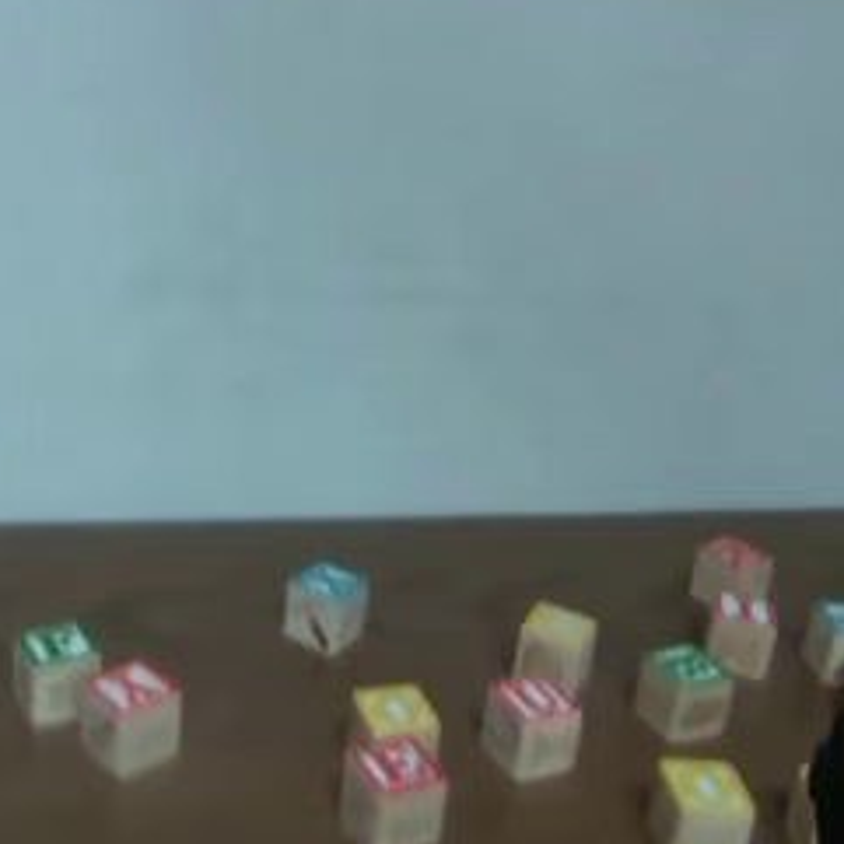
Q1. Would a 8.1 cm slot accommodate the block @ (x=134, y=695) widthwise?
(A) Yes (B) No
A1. A

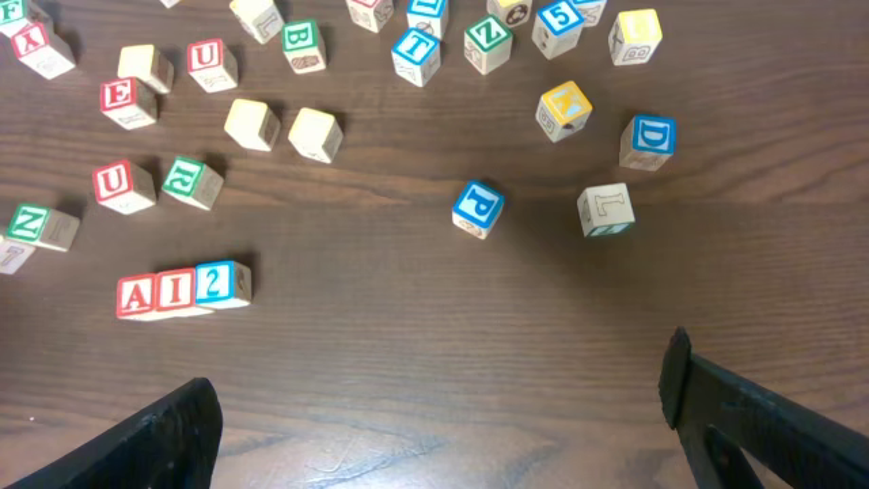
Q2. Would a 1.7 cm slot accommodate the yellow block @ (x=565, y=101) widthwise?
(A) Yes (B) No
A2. B

